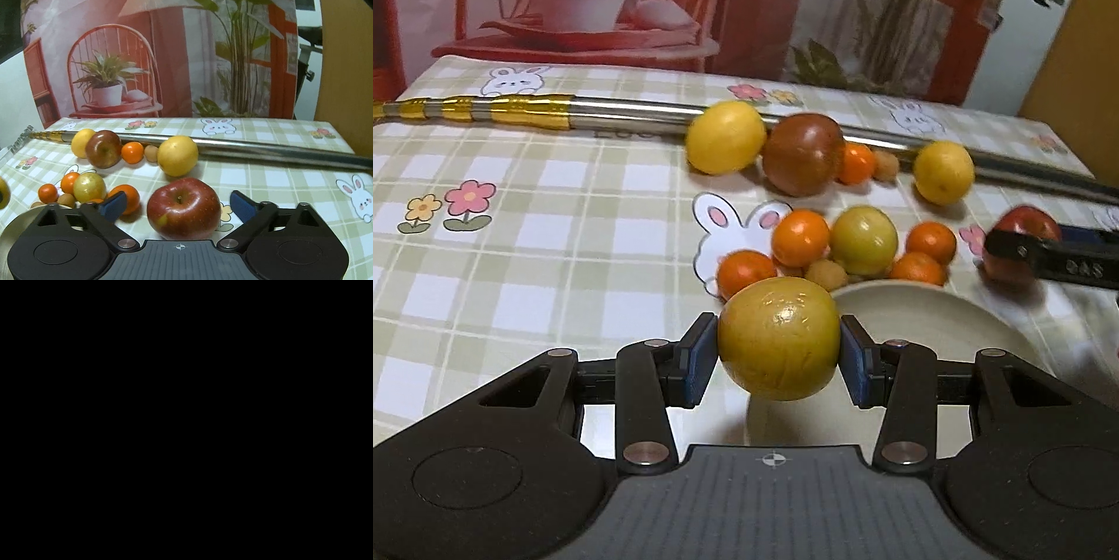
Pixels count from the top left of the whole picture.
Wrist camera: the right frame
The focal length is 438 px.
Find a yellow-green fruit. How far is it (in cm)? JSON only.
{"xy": [779, 337], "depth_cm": 12.8}
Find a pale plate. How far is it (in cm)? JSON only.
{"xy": [948, 322], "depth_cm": 25.2}
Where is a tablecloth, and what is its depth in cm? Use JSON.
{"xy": [491, 281], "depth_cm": 21.8}
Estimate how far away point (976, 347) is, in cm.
24.7
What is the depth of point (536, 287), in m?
0.225
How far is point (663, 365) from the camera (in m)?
0.102
